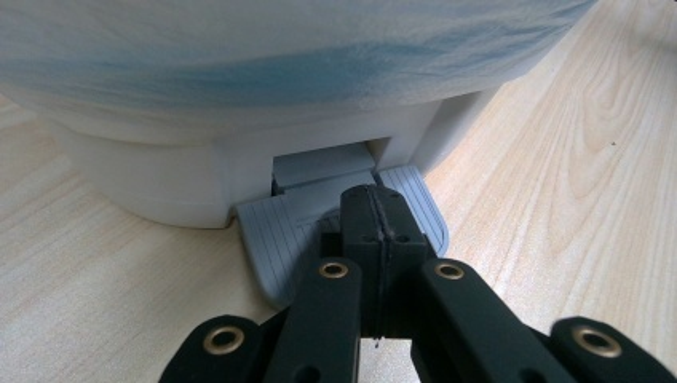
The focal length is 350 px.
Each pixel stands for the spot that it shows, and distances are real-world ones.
Judging from the image, how far is the spot at (146, 109) from the spot at (612, 110)? Tell me briefly. Answer: Estimated: 0.262 m.
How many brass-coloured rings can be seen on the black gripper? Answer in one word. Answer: Four
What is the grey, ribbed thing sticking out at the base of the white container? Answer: It is a foot pedal.
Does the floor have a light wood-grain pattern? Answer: Yes, it does.
In the actual world, the grey ribbed pedal at pixel (272, 232) is how far from the spot at (465, 252)? Tell me briefly. Answer: Somewhere around 0.079 m.
